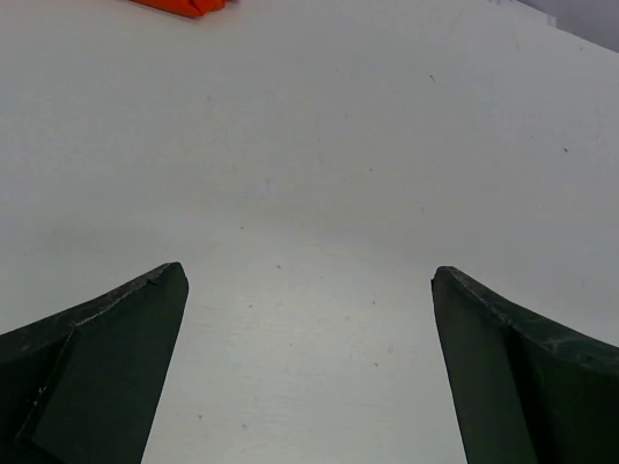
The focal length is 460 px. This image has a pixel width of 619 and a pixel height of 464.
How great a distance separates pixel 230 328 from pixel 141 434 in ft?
0.846

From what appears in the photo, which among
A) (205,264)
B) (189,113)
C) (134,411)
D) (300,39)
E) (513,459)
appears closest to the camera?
(513,459)

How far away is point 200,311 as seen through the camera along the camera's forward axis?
0.371 metres

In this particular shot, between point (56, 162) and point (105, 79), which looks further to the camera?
point (105, 79)

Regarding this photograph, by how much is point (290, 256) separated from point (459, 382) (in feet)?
0.973

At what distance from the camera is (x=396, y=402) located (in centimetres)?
39.9

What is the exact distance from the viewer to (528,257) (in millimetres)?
499

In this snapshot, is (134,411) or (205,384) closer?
(134,411)

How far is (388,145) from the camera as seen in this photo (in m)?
0.486

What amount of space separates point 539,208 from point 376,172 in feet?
0.707

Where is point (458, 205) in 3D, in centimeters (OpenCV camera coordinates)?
(16.3, -2.9, 49.1)

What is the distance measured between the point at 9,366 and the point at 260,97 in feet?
1.355

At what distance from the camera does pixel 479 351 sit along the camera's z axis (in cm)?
10.5

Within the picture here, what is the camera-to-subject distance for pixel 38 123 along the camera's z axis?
377 mm

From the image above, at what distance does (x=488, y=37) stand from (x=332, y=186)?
346mm

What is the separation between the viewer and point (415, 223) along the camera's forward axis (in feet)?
1.525

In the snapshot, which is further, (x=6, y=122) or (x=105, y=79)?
(x=105, y=79)

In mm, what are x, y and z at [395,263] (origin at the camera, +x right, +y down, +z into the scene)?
(84, 30, 443)

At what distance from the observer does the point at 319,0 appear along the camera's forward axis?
1.712 ft

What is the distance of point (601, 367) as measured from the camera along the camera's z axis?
0.215 feet

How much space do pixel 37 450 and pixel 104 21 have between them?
0.445 meters

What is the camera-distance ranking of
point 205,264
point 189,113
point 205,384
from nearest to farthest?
1. point 205,384
2. point 205,264
3. point 189,113

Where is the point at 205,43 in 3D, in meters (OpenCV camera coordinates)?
(-0.104, -0.189, 0.453)
